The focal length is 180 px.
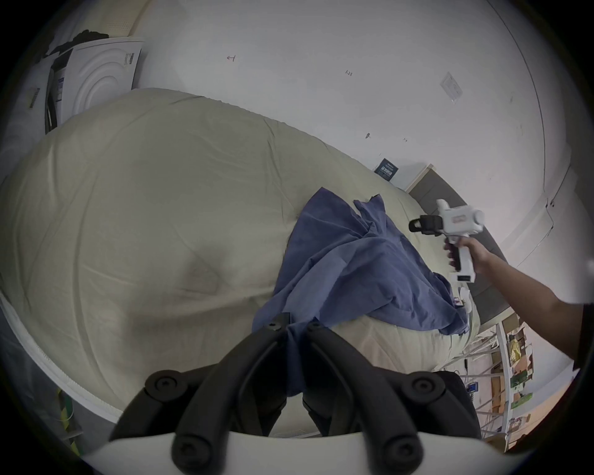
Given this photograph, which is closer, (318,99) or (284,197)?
(284,197)

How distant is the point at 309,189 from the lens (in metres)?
0.423

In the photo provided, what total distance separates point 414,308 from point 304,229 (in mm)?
299

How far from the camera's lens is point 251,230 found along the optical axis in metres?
0.261

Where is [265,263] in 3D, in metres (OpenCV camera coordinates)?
(-0.044, 0.035, 0.238)

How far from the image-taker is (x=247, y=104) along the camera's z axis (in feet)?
2.633

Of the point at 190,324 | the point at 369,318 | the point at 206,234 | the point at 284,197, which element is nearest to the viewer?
the point at 190,324

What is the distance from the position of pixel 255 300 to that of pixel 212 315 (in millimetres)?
55

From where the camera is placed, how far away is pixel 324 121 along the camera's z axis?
92.5cm

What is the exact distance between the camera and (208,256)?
0.203m

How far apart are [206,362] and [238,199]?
24.8 cm

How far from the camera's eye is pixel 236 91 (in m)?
0.739

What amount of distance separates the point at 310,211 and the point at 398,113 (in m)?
1.142

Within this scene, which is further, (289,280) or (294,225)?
(294,225)

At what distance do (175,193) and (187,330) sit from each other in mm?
206

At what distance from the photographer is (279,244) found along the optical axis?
270mm

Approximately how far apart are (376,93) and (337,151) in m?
0.500

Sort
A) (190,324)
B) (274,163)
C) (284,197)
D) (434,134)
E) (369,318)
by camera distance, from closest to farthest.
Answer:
1. (190,324)
2. (369,318)
3. (284,197)
4. (274,163)
5. (434,134)

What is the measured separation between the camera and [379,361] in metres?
0.215

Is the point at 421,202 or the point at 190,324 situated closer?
the point at 190,324

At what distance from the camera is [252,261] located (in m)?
0.230

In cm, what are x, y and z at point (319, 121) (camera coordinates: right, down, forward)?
(13.4, -71.8, 92.0)

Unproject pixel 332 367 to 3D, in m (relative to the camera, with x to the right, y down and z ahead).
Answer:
(0.014, 0.052, 0.057)
